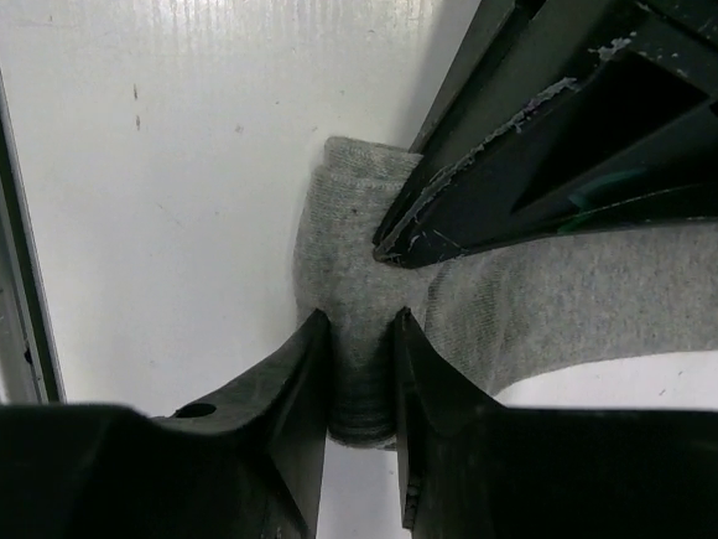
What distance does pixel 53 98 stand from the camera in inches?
5.23

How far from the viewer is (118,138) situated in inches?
5.42

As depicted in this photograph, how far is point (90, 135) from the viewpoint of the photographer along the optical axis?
0.449 feet

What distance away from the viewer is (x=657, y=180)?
0.337 ft

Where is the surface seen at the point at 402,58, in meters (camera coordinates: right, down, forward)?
(0.013, -0.060, 0.136)

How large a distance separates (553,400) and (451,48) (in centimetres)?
13.1

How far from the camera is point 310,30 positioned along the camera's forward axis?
132 mm

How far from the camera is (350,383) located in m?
0.138

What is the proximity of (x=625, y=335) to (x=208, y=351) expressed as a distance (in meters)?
0.144

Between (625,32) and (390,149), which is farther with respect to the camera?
(390,149)

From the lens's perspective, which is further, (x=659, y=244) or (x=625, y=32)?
(x=659, y=244)

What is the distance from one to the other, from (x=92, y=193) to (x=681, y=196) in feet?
0.506

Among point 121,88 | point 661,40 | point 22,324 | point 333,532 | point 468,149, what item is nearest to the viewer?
point 661,40

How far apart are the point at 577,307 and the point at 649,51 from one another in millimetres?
110

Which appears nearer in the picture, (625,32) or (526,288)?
(625,32)

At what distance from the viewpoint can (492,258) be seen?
0.503 ft

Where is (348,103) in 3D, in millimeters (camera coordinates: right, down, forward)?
(-3, -48, 139)

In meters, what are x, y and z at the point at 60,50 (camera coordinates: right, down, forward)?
(-0.079, -0.058, 0.129)

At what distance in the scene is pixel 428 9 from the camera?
0.132 m

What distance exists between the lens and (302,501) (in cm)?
9.5

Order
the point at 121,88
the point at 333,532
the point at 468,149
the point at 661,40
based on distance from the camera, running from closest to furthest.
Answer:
the point at 661,40
the point at 468,149
the point at 121,88
the point at 333,532

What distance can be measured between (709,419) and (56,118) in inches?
6.17
